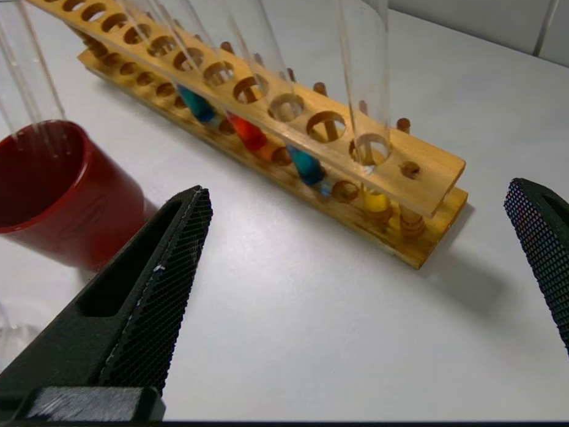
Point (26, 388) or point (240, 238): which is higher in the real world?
point (26, 388)

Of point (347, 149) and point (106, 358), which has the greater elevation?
point (106, 358)

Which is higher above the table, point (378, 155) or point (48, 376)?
point (48, 376)

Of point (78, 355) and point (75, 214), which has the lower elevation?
point (75, 214)

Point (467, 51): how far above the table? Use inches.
0.0

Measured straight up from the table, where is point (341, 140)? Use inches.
3.4

